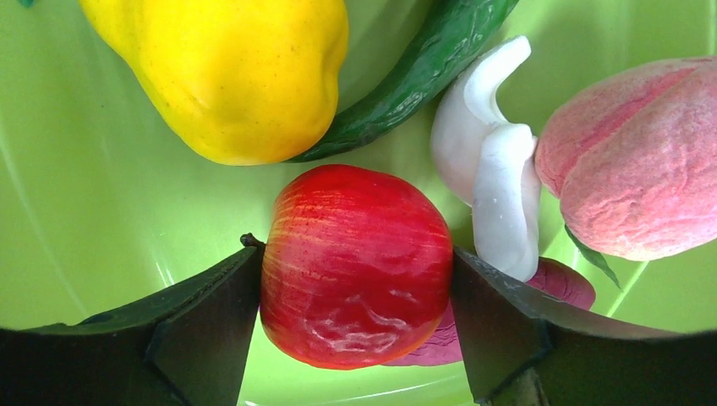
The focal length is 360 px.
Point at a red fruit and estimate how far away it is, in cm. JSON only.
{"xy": [357, 270], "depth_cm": 10.9}
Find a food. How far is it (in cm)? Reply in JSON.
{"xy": [626, 164], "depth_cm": 11.6}
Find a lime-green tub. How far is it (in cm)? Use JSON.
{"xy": [125, 213], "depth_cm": 16.0}
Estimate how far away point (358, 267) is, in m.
0.11
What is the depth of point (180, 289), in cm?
9.4
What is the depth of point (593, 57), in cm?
17.3
